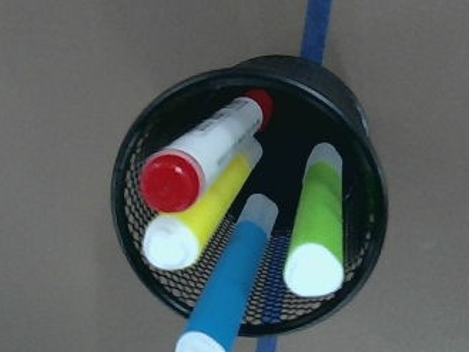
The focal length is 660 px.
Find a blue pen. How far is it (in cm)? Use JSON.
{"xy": [204, 347], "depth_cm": 18.9}
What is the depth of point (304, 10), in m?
0.28
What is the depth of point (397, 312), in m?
0.32
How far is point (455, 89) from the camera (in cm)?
28.1
